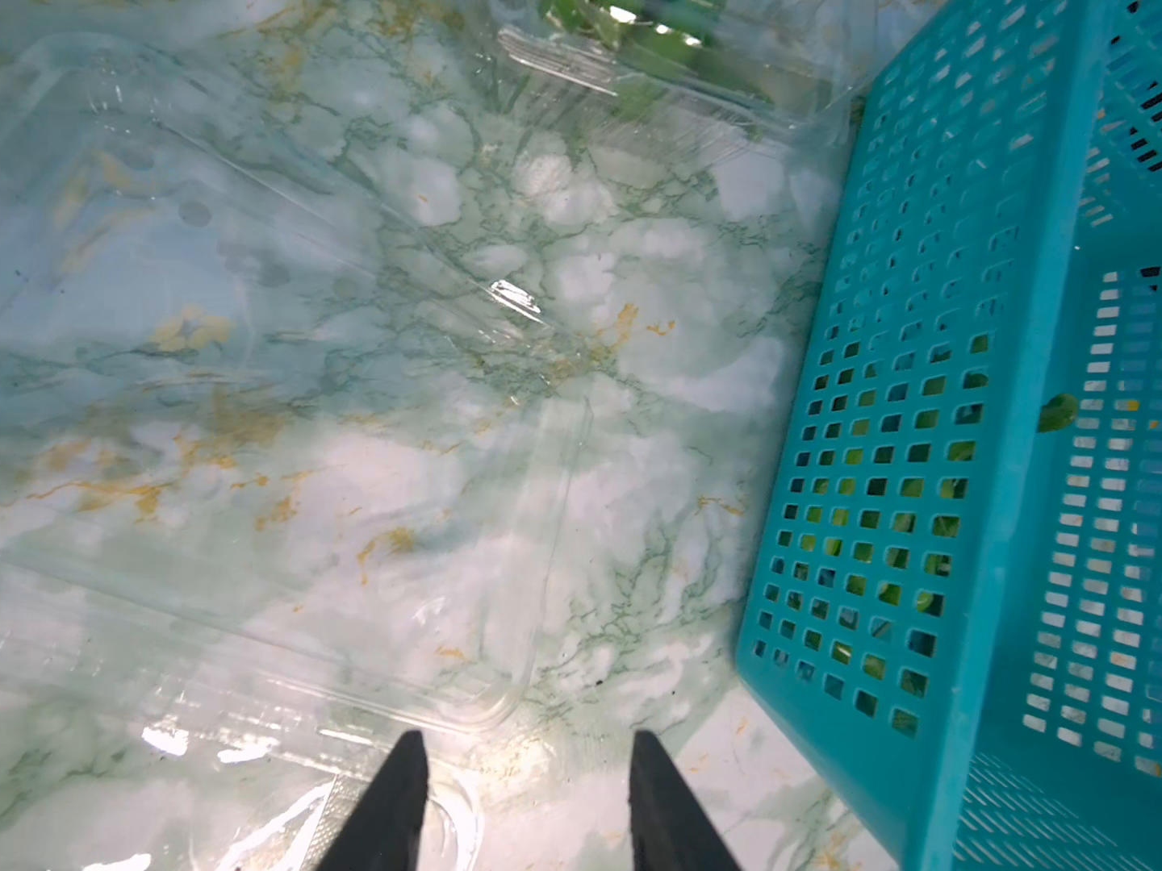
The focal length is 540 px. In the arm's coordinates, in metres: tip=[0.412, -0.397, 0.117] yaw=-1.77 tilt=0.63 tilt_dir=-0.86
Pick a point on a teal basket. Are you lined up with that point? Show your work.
Teal basket: at (972, 619)
Spot straight below the gripper: (402, 622)
Gap right in the image: about 0.120 m
Gap up in the image: about 0.012 m
Image right, in the arm's axes = (cos(yaw), sin(yaw)) = (cos(-1.77), sin(-1.77)) = (-0.198, -0.980)
Image up, in the arm's axes = (-sin(yaw), cos(yaw)) = (0.980, -0.198)
Move = gap right * image right + gap up * image up = 0.120 * (-0.198, -0.980) + 0.012 * (0.980, -0.198) = (-0.012, -0.120) m
Goal = tip + move = (0.412, -0.397) + (-0.012, -0.120) = (0.400, -0.517) m
Length of the move = sqrt((-0.012)^2 + (-0.120)^2) = 0.121 m
Lined up (within 0.02 m)? 0.121 >= 0.02, so no
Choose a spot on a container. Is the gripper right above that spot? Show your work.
Container: at (144, 448)
Spot straight below the gripper: (402, 622)
Gap right in the image: about -0.073 m
Gap up in the image: about 0.054 m
Image right, in the arm's axes = (cos(yaw), sin(yaw)) = (cos(-1.77), sin(-1.77)) = (-0.198, -0.980)
Image up, in the arm's axes = (-sin(yaw), cos(yaw)) = (0.980, -0.198)
Move = gap right * image right + gap up * image up = -0.073 * (-0.198, -0.980) + 0.054 * (0.980, -0.198) = (0.067, 0.061) m
Goal = tip + move = (0.412, -0.397) + (0.067, 0.061) = (0.479, -0.336) m
Length of the move = sqrt(0.067^2 + 0.061^2) = 0.091 m
Lined up (within 0.02 m)? 0.091 >= 0.02, so no
